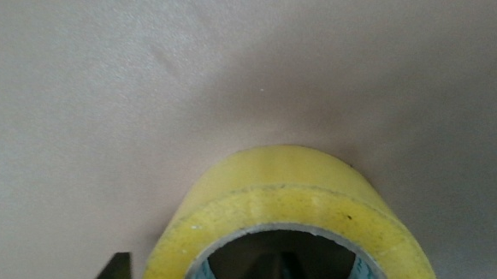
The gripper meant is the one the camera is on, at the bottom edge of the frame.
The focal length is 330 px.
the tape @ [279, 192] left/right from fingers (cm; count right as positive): 2.8
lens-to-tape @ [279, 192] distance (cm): 10.8
